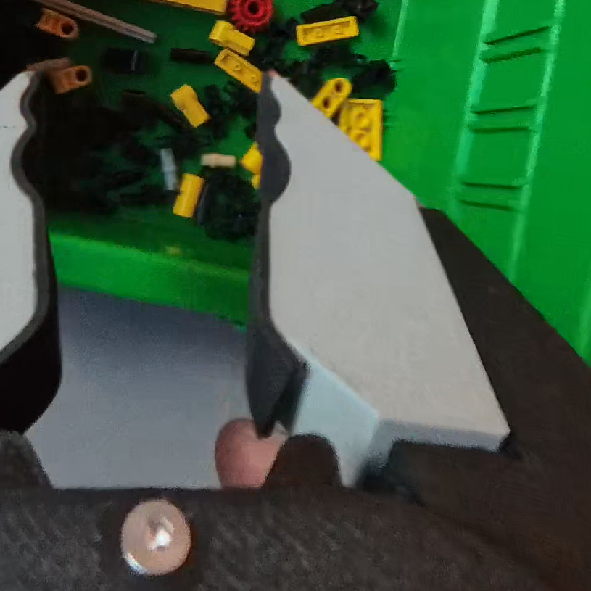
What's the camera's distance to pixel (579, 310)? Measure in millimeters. 172 mm
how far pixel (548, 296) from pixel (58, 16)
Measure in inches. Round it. 7 in
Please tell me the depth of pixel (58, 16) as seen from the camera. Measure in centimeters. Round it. 19 cm
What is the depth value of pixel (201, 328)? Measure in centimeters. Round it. 24 cm
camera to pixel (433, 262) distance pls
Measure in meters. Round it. 0.09 m
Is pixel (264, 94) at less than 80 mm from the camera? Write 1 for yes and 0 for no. 0
